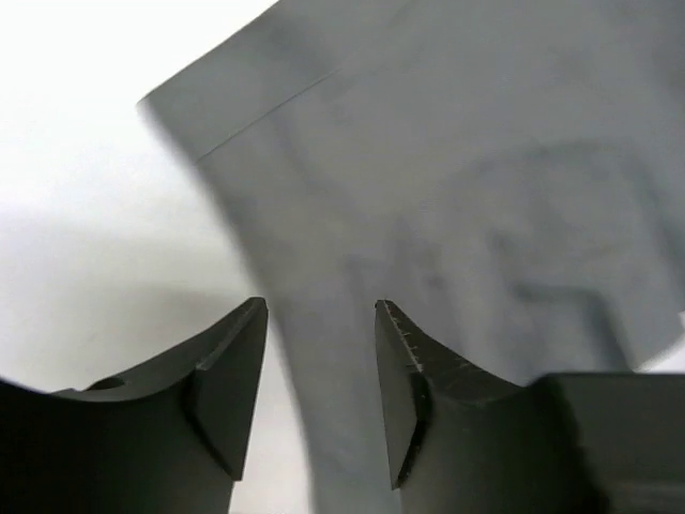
- Tell me the distance from the viewpoint to point (365, 333). Use cm.
- 26.5 centimetres
- distance camera point (70, 181)
Use cm.
- 20.3 centimetres
- Say the depth of point (287, 96). Use cm.
- 22.1 centimetres
- Depth to point (323, 332), please. Use cm.
- 25.8 centimetres
- Straight-line distance, point (531, 90) to point (287, 96), in cm?
- 15.4 centimetres
- What depth does the camera see point (531, 90) at, in cm?
- 26.0 centimetres
- Point (506, 307) is further than point (225, 136) by how much, in cm?
- 5.0 centimetres
- What is the Euclidean distance between point (323, 332) and point (225, 136), in cm?
- 12.6 centimetres
